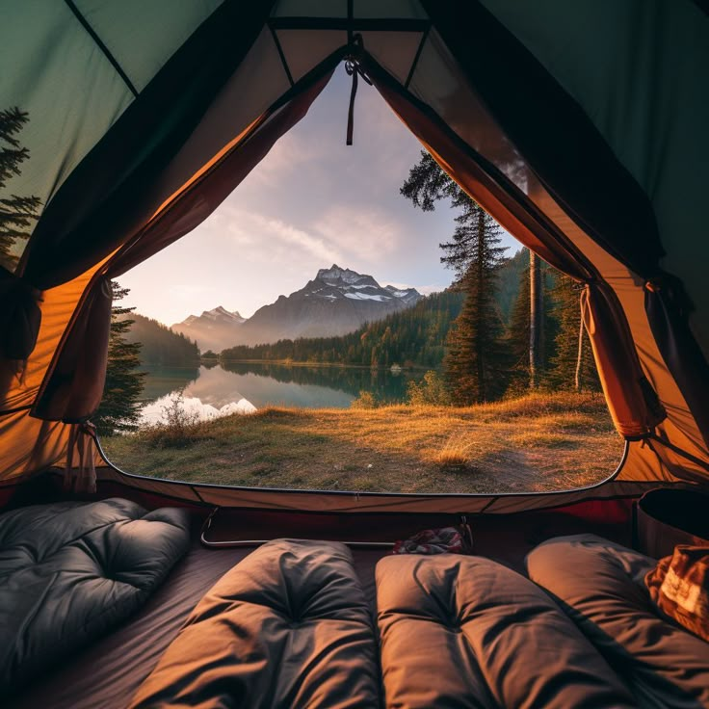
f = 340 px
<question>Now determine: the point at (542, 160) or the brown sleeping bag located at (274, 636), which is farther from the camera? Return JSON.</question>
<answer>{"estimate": "point at (542, 160)"}</answer>
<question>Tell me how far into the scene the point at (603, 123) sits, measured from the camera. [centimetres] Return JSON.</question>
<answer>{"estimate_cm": 114.0}</answer>
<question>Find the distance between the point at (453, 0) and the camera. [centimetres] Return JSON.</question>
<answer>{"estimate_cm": 108.7}</answer>
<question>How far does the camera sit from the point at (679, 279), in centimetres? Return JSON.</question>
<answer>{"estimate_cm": 115.4}</answer>
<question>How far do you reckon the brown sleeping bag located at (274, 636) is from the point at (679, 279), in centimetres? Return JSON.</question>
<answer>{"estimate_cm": 165.6}</answer>
